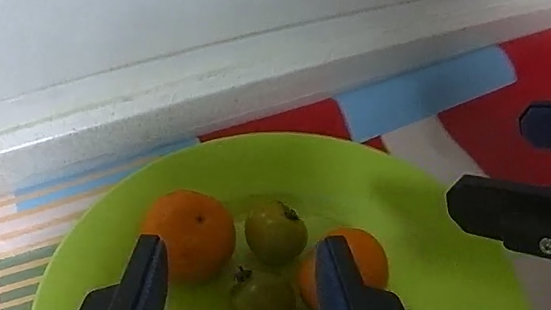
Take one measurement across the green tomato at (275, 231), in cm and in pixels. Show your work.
Real size: about 2.6 cm
Edges: (254, 253), (295, 212)
Size in pixels = sqrt((295 - 254)^2 + (253 - 212)^2) = 58 px
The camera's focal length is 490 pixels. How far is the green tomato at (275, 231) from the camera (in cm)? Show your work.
Distance from the camera = focal length * real size / size in pixels = 490 * 2.6 / 58 = 22.0 cm
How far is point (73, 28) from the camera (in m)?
0.211
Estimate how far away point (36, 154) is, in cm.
22.8
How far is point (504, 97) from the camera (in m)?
0.311
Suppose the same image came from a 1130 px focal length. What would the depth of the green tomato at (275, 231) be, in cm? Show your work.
Distance from the camera = focal length * real size / size in pixels = 1130 * 2.6 / 58 = 50.7 cm
